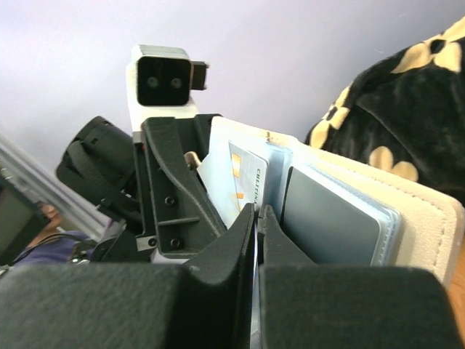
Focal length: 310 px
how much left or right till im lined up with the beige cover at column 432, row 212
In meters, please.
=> 0.050 to the right
